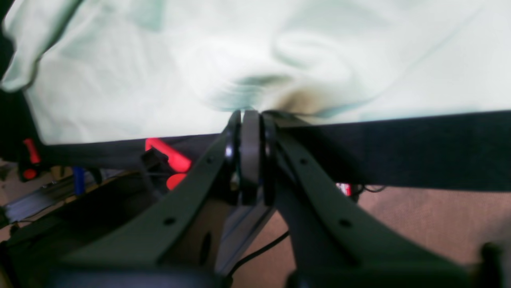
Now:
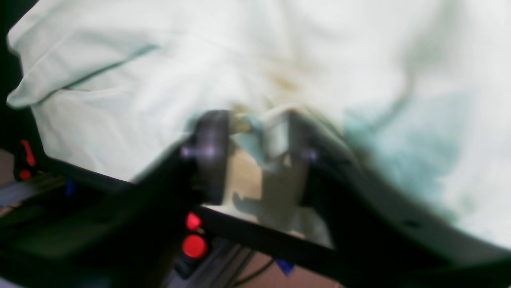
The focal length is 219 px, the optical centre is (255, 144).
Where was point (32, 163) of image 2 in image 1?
[36, 162]
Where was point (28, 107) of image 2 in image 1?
[21, 90]
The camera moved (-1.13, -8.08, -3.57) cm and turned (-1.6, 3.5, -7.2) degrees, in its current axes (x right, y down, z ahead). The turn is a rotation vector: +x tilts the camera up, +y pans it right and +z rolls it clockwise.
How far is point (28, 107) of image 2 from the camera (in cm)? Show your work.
Same point in image 1: (21, 90)
Lens distortion: too large to triangulate
Estimated depth ≈ 36.9 cm
